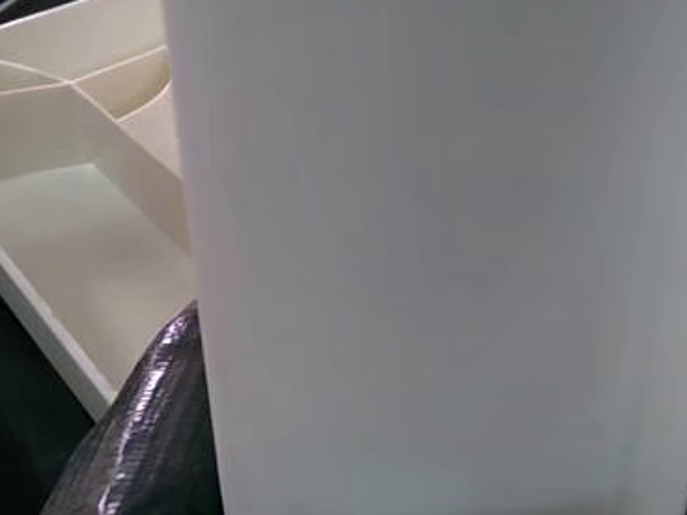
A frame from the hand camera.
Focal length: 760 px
From where the picture was taken, the spot at pixel (x=462, y=431) is about 5.3 cm away.
The spot at pixel (x=615, y=480) appears at a camera distance of 5.6 cm.
The depth at the spot at pixel (x=150, y=387) is 6.5 cm.
The spot at pixel (x=592, y=417) lies at roughly 5.4 cm from the camera.
The depth of the spot at pixel (x=264, y=491) is 5.9 cm.
